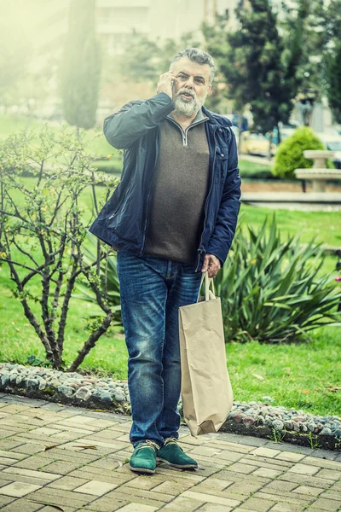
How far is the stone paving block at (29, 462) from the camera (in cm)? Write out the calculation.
Endpoints: (10, 464), (53, 462)
True size ≈ 19.5 cm
Apparent size = √((53 - 10)² + (464 - 462)²) = 43 px
Focal length ≈ 1160 px
Distance from the camera = focal length · true size / apparent size = 1160 · 19.5 / 43 = 526.0 cm
